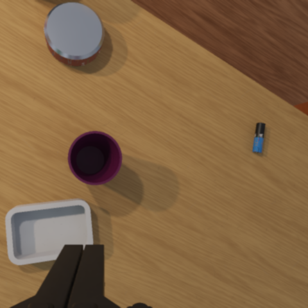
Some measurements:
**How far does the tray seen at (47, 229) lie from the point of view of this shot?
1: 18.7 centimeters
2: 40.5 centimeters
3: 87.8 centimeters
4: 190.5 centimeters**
2

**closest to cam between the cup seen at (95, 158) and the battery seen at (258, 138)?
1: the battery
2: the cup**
2

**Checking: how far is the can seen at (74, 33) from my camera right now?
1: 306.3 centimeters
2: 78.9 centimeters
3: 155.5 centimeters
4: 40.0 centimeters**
4

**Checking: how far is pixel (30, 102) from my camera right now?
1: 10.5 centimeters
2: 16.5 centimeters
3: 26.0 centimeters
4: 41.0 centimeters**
4

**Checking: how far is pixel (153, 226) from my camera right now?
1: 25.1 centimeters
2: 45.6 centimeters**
2

